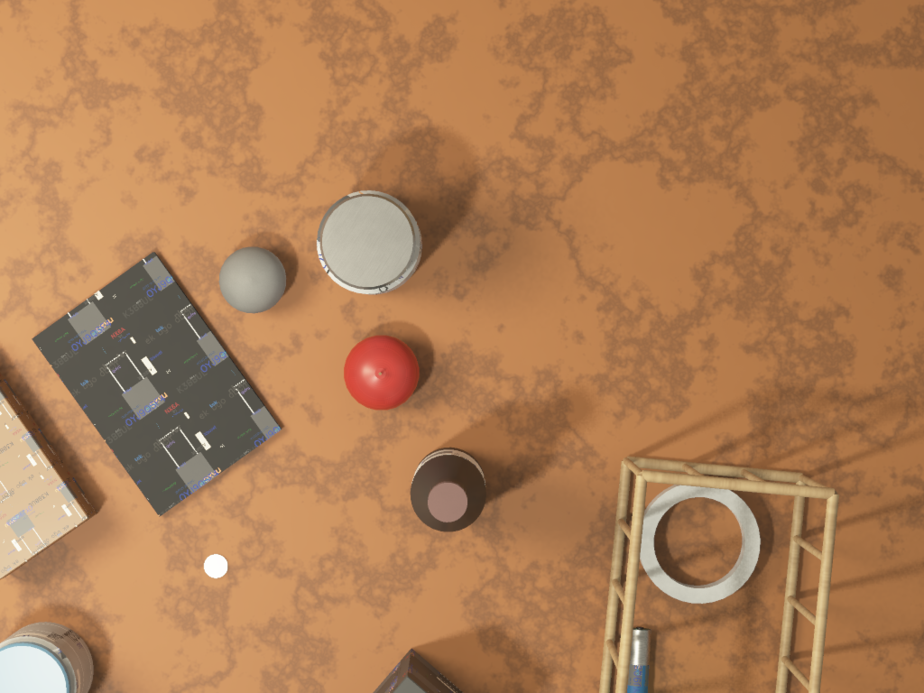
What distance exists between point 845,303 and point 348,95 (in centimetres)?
45.1

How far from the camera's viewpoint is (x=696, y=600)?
2.277 m

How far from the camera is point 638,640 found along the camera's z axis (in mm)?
2284

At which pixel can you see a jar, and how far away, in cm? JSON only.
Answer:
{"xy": [369, 243], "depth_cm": 216.4}

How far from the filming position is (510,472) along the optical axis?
2.300 m

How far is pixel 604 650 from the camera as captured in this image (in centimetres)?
229.4

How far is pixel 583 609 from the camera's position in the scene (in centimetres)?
230.2

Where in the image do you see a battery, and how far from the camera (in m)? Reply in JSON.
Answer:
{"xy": [639, 660], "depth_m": 2.284}

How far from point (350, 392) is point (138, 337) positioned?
0.608ft

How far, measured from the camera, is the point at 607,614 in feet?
7.524

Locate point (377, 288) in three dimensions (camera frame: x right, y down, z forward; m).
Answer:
(-0.067, -0.046, 2.166)

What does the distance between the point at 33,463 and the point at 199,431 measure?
14.2 centimetres

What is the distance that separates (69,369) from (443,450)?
12.68 inches

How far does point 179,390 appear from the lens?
228.9cm

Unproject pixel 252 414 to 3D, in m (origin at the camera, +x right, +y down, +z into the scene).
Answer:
(-0.175, 0.057, 2.289)

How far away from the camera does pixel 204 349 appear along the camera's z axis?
228.8 cm
